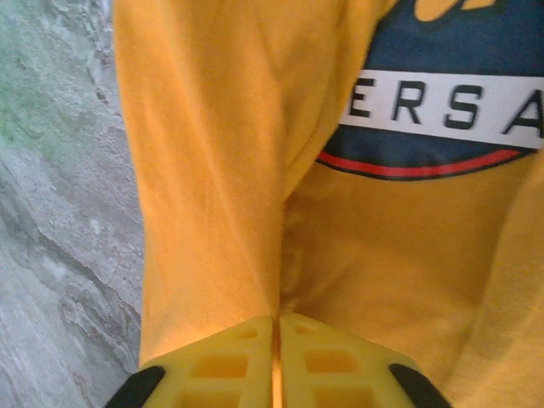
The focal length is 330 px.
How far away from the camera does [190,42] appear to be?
0.377 ft

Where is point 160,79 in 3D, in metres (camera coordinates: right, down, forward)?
(-0.047, -0.052, 0.138)

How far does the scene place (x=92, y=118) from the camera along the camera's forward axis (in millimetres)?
192

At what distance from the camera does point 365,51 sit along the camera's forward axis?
0.101 m

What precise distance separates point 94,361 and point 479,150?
284 mm

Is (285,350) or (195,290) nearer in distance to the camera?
(285,350)

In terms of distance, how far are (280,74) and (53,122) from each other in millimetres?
183

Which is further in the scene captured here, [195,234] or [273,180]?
[195,234]

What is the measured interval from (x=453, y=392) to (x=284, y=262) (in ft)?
0.223

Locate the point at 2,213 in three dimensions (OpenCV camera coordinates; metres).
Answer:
(-0.243, 0.008, 0.295)

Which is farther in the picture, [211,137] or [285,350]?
[211,137]

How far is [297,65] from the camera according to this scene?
0.107 m

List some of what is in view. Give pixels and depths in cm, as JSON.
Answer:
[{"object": "orange cloth", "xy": [213, 170], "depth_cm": 11.9}]

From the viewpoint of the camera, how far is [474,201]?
94mm

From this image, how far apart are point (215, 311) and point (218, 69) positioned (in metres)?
0.093

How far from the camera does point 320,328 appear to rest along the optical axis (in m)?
0.080

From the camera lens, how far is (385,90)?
0.332ft

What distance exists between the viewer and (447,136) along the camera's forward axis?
95mm
